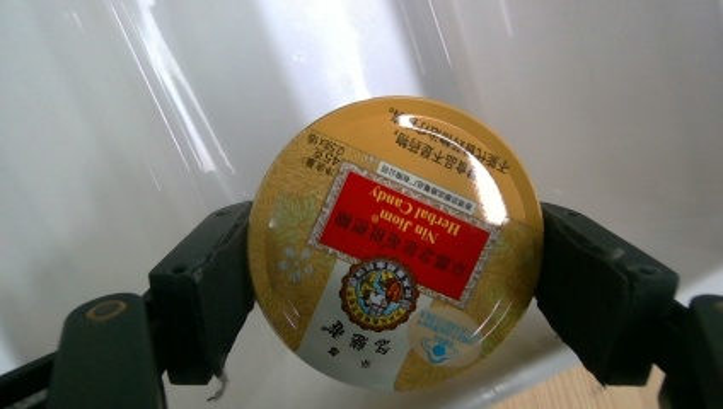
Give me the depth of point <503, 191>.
Estimated at 0.081 metres.
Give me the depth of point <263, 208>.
Estimated at 0.080 metres.
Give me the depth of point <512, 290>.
Estimated at 0.084 metres.
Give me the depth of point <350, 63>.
Estimated at 0.192 metres.
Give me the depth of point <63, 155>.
Estimated at 0.177 metres.
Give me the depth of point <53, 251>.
Estimated at 0.183 metres.
